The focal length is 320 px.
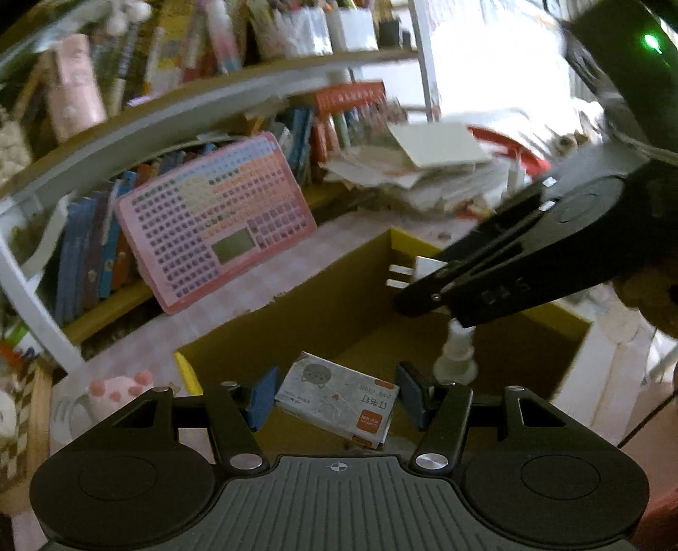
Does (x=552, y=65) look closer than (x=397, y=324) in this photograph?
No

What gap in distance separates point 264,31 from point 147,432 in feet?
2.044

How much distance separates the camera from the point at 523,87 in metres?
1.371

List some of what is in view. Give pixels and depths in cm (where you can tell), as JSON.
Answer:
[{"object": "plug", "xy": [426, 267]}, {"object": "open cardboard box", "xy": [297, 305], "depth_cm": 28.1}, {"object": "pink paw-print cup", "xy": [115, 394], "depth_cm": 25.9}]

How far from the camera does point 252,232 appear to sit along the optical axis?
1.740ft

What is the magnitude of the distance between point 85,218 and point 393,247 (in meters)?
0.511

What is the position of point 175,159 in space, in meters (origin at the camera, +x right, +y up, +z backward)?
(-0.293, 0.236, -0.472)

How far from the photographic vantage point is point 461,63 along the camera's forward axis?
1.048 m

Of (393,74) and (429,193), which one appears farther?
(393,74)

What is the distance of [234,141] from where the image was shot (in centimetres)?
51.5

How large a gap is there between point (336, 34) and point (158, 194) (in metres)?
0.440

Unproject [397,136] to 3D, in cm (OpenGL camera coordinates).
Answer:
(10.4, 28.5, -52.4)

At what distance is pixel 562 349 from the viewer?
0.642ft

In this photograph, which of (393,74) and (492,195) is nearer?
(492,195)

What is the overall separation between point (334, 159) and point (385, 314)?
427 millimetres

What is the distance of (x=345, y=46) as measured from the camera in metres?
0.475

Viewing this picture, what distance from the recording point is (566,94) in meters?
1.856

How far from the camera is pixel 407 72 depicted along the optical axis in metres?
0.883
